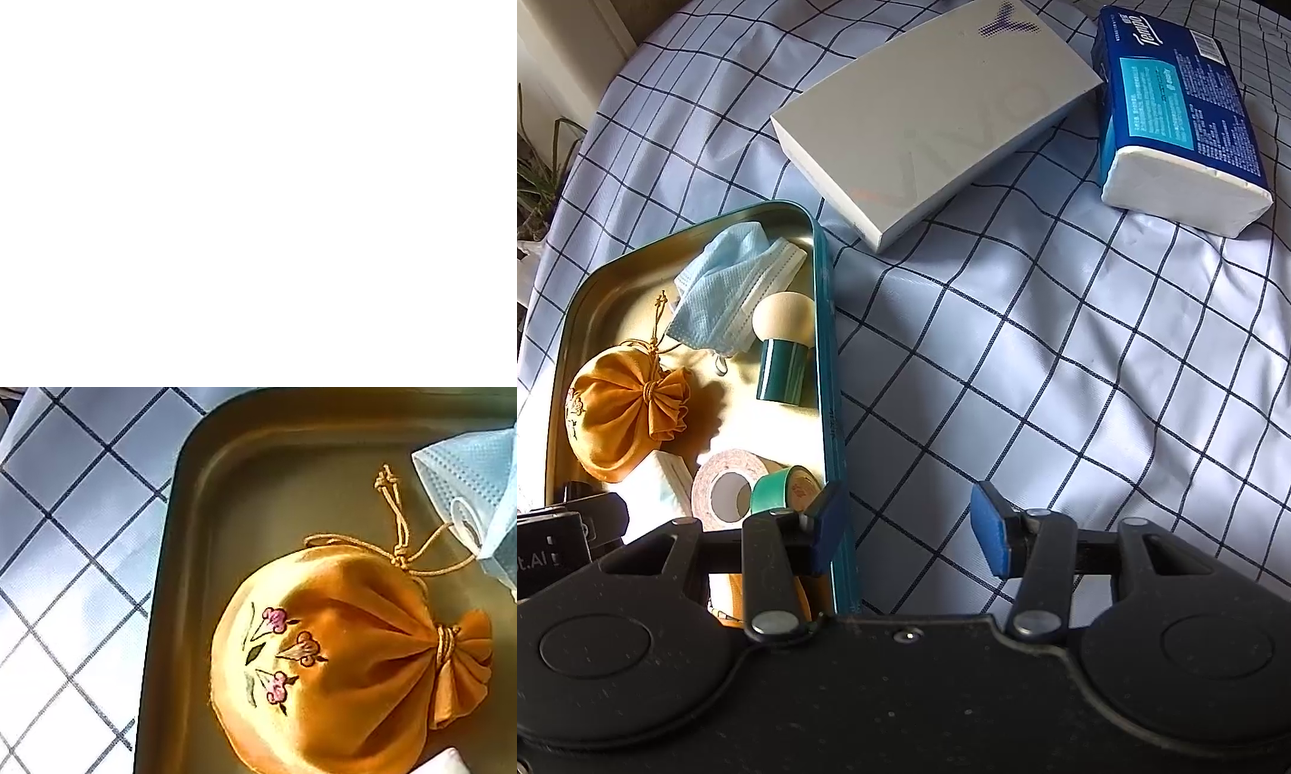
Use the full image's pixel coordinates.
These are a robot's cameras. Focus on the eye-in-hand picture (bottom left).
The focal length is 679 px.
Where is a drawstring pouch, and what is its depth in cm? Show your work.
Position in the image: (335, 671)
Edges: (275, 559), (424, 743)
Apparent size = √((424 - 275)² + (743 - 559)²) = 237 px
Physical size ≈ 7.5 cm
Depth = focal length · physical size / apparent size = 679 · 7.5 / 237 = 21.5 cm
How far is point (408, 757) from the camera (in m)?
0.210
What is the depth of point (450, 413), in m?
0.258
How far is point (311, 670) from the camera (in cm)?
19.4
